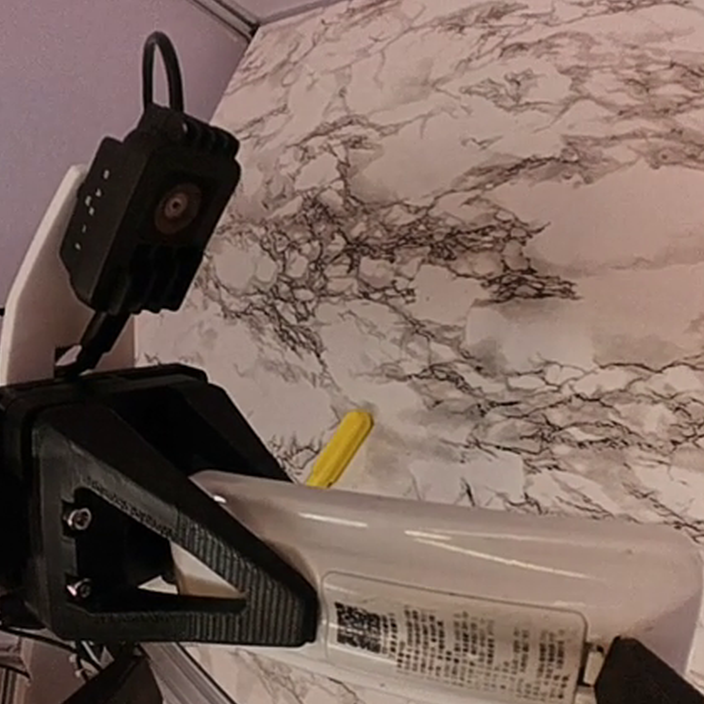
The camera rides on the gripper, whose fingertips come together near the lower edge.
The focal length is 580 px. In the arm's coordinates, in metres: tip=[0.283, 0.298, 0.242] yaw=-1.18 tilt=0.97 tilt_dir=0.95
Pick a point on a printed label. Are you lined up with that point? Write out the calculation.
Printed label: pixel (502, 651)
Spot straight below the gripper: (439, 667)
Error right in the picture ≈ 0.013 m
Error up in the picture ≈ 0.003 m
Picture right, in the arm's axes = (cos(yaw), sin(yaw)) = (cos(-1.18), sin(-1.18)) = (0.381, -0.925)
Picture up, in the arm's axes = (-sin(yaw), cos(yaw)) = (0.925, 0.381)
Move = error right × picture right + error up × picture up = 0.013 × (0.381, -0.925) + 0.003 × (0.925, 0.381) = (0.008, -0.011) m
Goal = tip + move = (0.283, 0.298) + (0.008, -0.011) = (0.291, 0.287) m
Length of the move = √(0.008² + (-0.011)²) = 0.014 m
Lined up (within 0.02 m)? 0.014 < 0.02, so yes
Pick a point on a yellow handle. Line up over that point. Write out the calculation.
Yellow handle: pixel (356, 424)
Spot straight below the gripper: (439, 667)
Error right in the picture ≈ -0.181 m
Error up in the picture ≈ 0.121 m
Picture right, in the arm's axes = (cos(yaw), sin(yaw)) = (cos(-1.18), sin(-1.18)) = (0.381, -0.925)
Picture up, in the arm's axes = (-sin(yaw), cos(yaw)) = (0.925, 0.381)
Move = error right × picture right + error up × picture up = -0.181 × (0.381, -0.925) + 0.121 × (0.925, 0.381) = (0.043, 0.214) m
Goal = tip + move = (0.283, 0.298) + (0.043, 0.214) = (0.326, 0.512) m
Length of the move = √(0.043² + 0.214²) = 0.218 m
Already lined up (within 0.02 m)? 0.218 ≥ 0.02, so no
